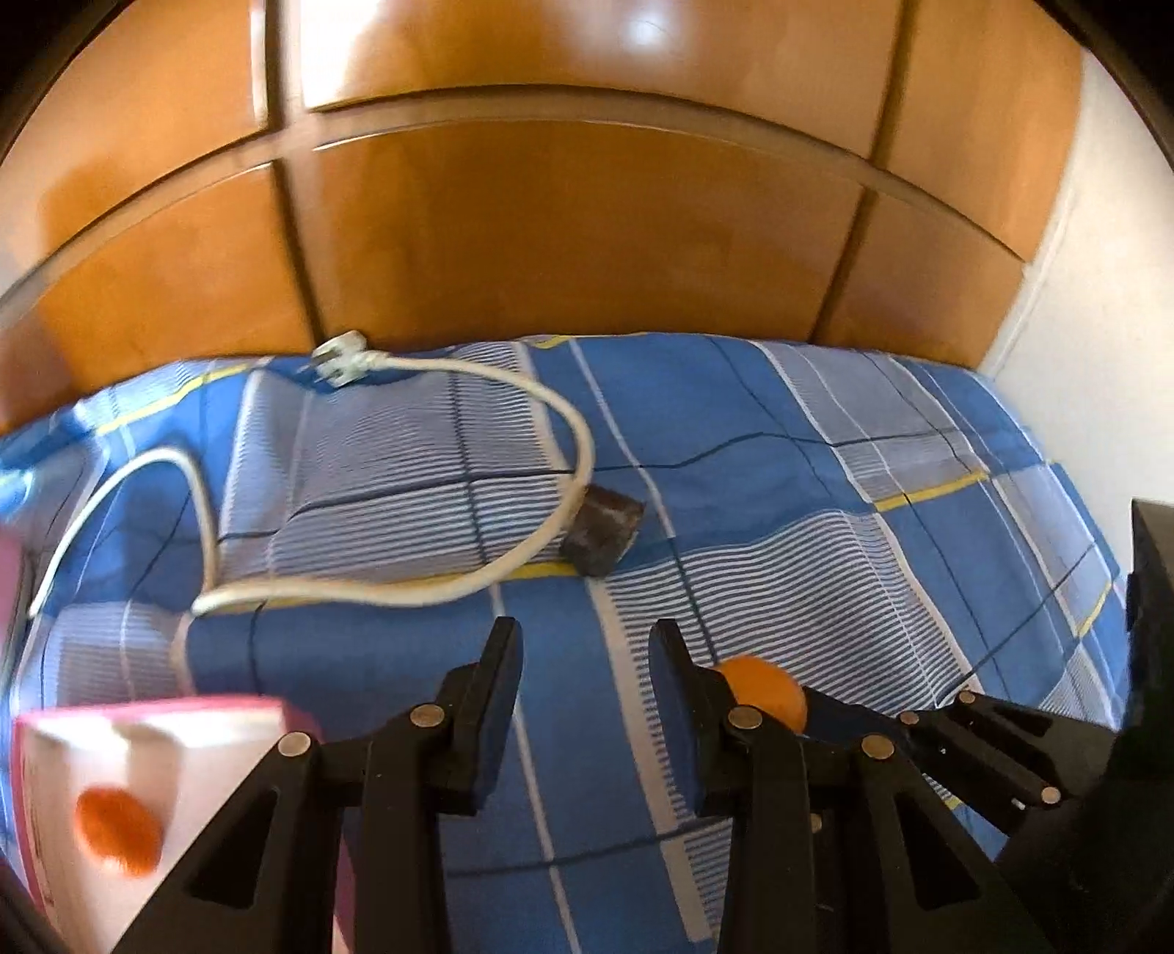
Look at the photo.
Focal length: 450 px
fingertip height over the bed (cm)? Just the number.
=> 2.9
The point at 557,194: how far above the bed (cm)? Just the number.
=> 8.0
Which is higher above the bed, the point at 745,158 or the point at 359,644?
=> point at 745,158
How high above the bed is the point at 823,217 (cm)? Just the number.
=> 9.5
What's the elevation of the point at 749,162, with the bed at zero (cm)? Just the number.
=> 12.0
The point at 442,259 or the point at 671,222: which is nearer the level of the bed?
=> point at 442,259
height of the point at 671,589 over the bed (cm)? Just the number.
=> 0.0
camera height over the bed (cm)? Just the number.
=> 15.5
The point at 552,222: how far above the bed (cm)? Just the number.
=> 6.2
